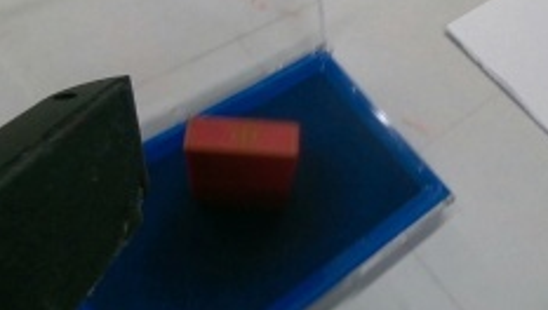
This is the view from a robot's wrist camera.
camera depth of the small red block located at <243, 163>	6.3 in
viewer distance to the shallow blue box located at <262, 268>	6.9 in
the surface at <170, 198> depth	7.3 in
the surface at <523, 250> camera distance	7.8 in
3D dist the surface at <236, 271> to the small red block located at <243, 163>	1.6 in
